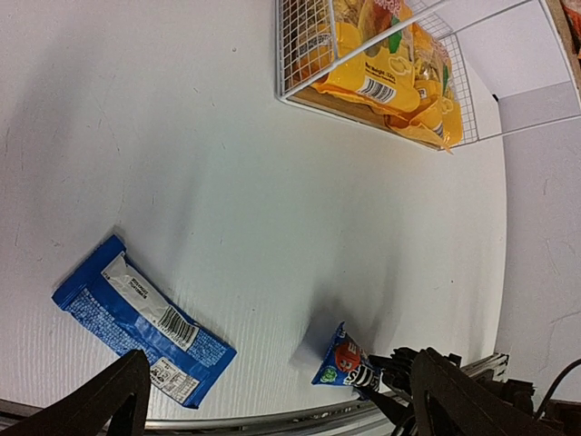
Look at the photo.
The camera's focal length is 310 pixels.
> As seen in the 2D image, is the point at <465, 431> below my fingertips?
yes
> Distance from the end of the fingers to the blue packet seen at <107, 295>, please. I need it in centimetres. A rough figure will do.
14 centimetres
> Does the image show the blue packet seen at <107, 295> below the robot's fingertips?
no
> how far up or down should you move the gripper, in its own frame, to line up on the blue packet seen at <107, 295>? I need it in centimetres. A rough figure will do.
4 centimetres down
